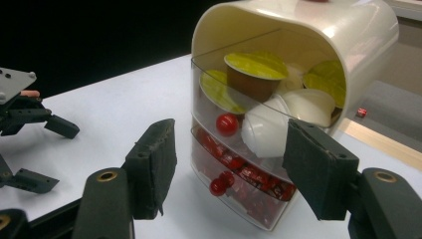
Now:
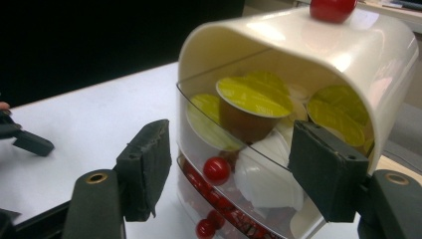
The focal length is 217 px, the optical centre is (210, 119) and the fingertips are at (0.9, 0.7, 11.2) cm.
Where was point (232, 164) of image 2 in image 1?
[239, 122]
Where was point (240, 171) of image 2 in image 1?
[246, 127]
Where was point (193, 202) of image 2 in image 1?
[206, 169]
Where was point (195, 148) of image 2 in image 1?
[208, 115]
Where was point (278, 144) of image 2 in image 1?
[277, 104]
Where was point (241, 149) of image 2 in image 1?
[247, 111]
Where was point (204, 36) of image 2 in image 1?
[214, 14]
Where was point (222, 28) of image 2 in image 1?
[230, 6]
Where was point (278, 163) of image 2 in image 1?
[279, 111]
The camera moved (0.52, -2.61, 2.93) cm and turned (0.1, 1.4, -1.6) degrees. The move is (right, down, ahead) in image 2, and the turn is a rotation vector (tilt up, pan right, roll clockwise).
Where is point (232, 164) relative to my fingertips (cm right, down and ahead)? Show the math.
In image 1: (239, 122)
Lens distortion: small
With the camera's turn undone = (239, 122) rotated by (-0.1, -1.4, 1.6) degrees = (234, 123)
Parallax in y = 123 − 164 = -41 px
Pixels from centre = 123 − 119 = 4 px
Depth = (focal length × move down − pixels from centre × move ahead) ÷ parallax = (217 × (-2.61) − 4 × 2.93) ÷ (-41) = (-566.37 − 11.72) ÷ (-41) = -578.09 ÷ (-41) = 14.1 cm
Right of the camera = (x − centre x) × depth ÷ focal length = (232 − 210) × 14.1 ÷ 217 = 1.4 cm
Down from the camera = (y − centre y) × depth ÷ focal length = (164 − 119) × 14.1 ÷ 217 = 2.9 cm
Offset = (right, down, depth) − fingertips = (1.4, 2.9, 14.1) − (0.9, 0.7, 11.2) = (0.5, 2.2, 2.9) cm
Would the fingertips close on that exact spot? no
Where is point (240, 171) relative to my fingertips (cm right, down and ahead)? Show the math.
In image 1: (246, 127)
Lens distortion: small
With the camera's turn undone = (246, 127) rotated by (-0.1, -1.4, 1.6) degrees = (240, 128)
Parallax in y = 128 − 171 = -43 px
Pixels from centre = 128 − 119 = 9 px
Depth = (focal length × move down − pixels from centre × move ahead) ÷ parallax = (217 × (-2.61) − 9 × 2.93) ÷ (-43) = (-566.37 − 26.37) ÷ (-43) = -592.74 ÷ (-43) = 13.8 cm
Right of the camera = (x − centre x) × depth ÷ focal length = (240 − 210) × 13.8 ÷ 217 = 1.9 cm
Down from the camera = (y − centre y) × depth ÷ focal length = (171 − 119) × 13.8 ÷ 217 = 3.3 cm
Offset = (right, down, depth) − fingertips = (1.9, 3.3, 13.8) − (0.9, 0.7, 11.2) = (1.0, 2.6, 2.6) cm
Would the fingertips close on that exact spot? no
